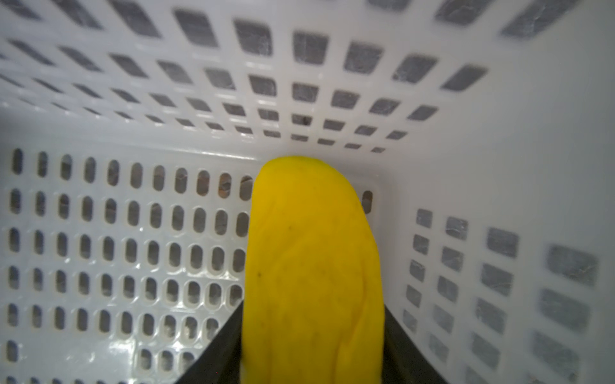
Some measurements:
[request] Tell me how far the end effector's fingertips are from the basket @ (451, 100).
1. 5cm 2. 9cm
[reply] 2. 9cm
